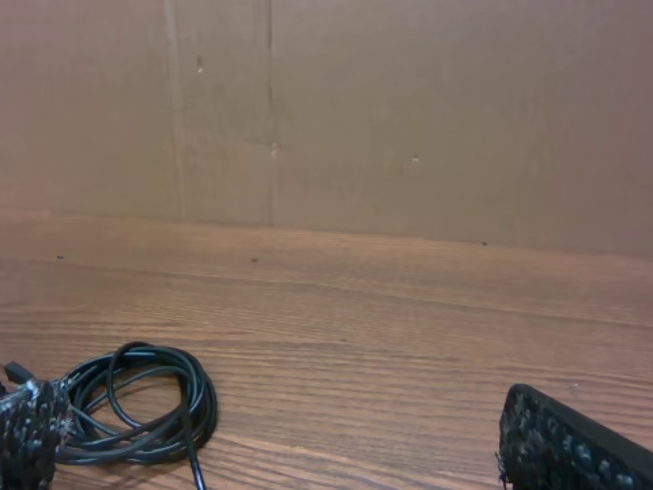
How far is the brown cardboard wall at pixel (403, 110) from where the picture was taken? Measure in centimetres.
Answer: 57.0 cm.
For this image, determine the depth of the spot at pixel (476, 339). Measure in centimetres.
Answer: 42.4 cm.
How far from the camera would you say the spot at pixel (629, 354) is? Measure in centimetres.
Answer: 41.3 cm.
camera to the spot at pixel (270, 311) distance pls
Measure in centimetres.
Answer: 45.6 cm.
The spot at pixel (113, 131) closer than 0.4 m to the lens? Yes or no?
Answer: No.
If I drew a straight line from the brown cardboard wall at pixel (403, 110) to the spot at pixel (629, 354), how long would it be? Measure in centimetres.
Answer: 35.4 cm.
